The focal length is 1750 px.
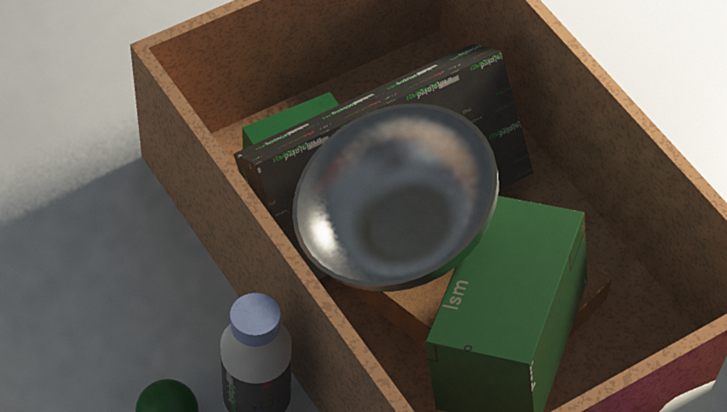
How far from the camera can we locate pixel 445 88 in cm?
118.1

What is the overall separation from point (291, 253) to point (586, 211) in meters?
0.268

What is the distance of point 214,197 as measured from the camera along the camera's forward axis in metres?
1.140

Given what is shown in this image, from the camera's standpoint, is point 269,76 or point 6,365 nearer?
point 6,365

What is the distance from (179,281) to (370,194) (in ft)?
0.494

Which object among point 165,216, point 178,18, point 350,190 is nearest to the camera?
point 350,190

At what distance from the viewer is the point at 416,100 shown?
3.847 feet

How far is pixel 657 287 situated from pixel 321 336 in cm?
26.7

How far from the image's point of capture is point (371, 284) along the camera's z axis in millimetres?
1066

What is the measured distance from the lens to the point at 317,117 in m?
1.178

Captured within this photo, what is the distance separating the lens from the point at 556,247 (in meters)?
1.087

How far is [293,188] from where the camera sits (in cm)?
114.5

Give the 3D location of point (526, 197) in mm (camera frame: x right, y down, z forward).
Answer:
(116, -6, 1244)

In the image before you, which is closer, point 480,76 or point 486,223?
point 486,223

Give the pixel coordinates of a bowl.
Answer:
(396,197)

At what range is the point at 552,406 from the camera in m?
1.143

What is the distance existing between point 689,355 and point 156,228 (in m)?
0.389

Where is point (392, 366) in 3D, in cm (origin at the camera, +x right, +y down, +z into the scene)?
(1.9, 10.6, 115.7)
